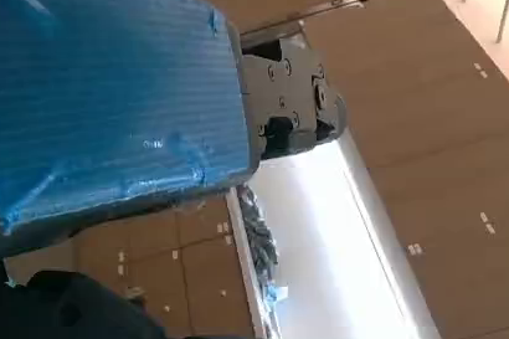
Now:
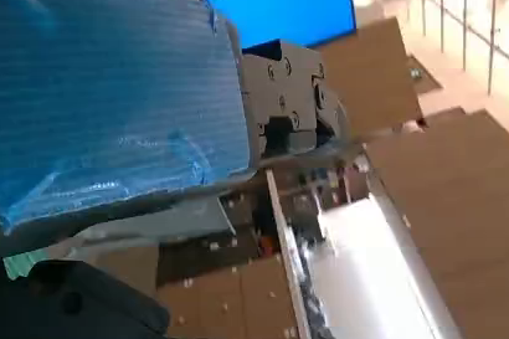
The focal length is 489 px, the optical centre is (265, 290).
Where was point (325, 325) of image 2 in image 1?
[260, 219]
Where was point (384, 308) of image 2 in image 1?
[319, 200]
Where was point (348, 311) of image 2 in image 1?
[283, 203]
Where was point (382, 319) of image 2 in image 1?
[317, 212]
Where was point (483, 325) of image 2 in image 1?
[414, 217]
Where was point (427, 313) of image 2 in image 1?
[361, 205]
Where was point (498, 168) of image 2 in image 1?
[438, 51]
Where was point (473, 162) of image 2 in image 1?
[414, 44]
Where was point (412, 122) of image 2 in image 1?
out of view
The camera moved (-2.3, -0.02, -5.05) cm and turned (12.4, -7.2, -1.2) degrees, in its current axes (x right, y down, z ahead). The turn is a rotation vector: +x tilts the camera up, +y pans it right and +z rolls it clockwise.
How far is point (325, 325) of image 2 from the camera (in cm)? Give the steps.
Match in image 1: (260, 219)
Lens distortion: small
Corrected for the turn = (260, 219) rotated by (-12.4, 7.2, 1.2) degrees = (322, 326)
Shift in x = 322 - 325 = -3 px, too small to triangulate
Depth ≈ 284.0 cm
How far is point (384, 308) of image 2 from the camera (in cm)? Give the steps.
Match in image 1: (319, 200)
Lens distortion: small
Corrected for the turn = (319, 200) rotated by (-12.4, 7.2, 1.2) degrees = (382, 308)
Shift in x = 382 - 384 = -2 px, too small to triangulate
Depth ≈ 283.8 cm
